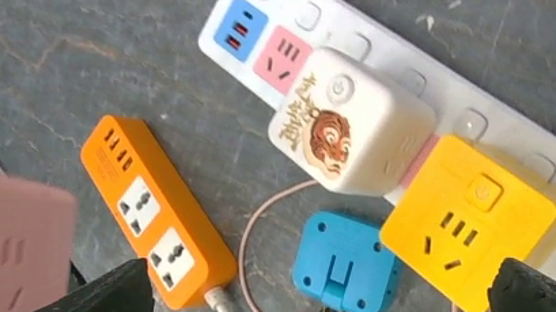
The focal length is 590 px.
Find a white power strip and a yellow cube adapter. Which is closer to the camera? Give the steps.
White power strip: at (280, 18), depth ≈ 36.9 cm
Yellow cube adapter: at (480, 215), depth ≈ 24.4 cm
Depths: 24.4 < 36.9
Answer: yellow cube adapter
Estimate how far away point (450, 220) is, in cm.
25.1
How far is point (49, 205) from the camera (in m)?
0.181
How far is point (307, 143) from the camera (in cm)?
28.8
